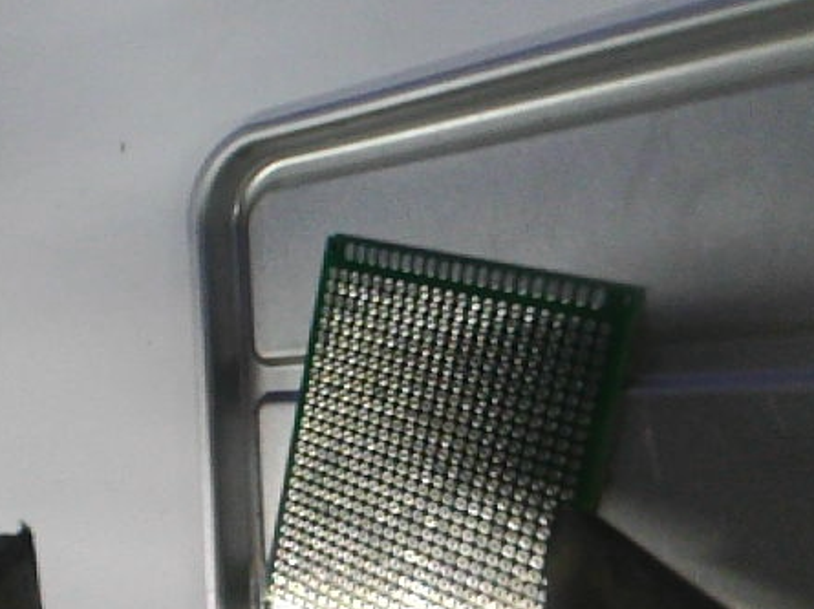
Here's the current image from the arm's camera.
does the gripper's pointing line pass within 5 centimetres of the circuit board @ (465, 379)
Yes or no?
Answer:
Yes.
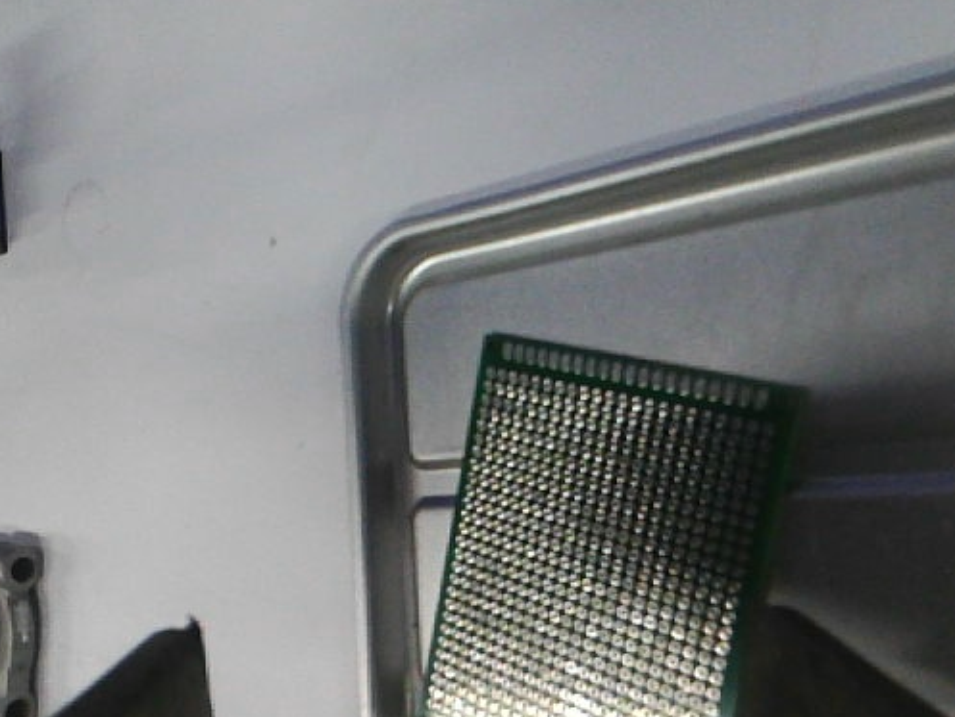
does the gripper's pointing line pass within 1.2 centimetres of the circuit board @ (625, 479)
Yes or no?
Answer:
No.
